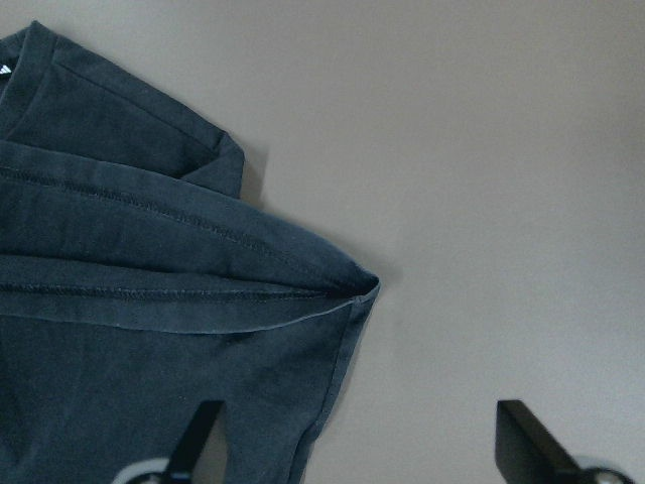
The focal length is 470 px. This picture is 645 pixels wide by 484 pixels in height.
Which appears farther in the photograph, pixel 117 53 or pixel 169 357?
pixel 117 53

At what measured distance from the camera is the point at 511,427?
0.418 feet

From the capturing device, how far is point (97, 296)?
0.256m

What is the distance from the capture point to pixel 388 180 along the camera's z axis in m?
0.280

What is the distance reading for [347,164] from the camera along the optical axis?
0.282 metres

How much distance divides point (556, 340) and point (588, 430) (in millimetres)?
49

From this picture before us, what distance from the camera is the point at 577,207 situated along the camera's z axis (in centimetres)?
27.0

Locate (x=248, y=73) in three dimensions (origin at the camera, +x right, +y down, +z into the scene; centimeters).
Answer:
(-4.7, -10.5, 29.4)

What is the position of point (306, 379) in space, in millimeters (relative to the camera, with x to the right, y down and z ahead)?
(-9, 77, 259)

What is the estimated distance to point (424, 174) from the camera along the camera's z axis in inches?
11.06

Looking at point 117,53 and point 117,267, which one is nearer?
point 117,267

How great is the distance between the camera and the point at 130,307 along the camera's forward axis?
25.7 cm

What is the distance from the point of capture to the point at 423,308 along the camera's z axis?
0.877 ft

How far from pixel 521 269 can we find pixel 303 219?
0.129 metres

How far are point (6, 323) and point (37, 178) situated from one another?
82 millimetres

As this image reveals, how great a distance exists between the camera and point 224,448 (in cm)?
13.3

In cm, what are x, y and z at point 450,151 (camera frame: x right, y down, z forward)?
(7.7, -5.4, 28.3)

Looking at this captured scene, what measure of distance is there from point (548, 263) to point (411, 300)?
0.267ft

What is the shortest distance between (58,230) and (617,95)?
0.342m

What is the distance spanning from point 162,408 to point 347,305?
11.5 centimetres

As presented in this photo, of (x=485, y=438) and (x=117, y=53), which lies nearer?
(x=485, y=438)
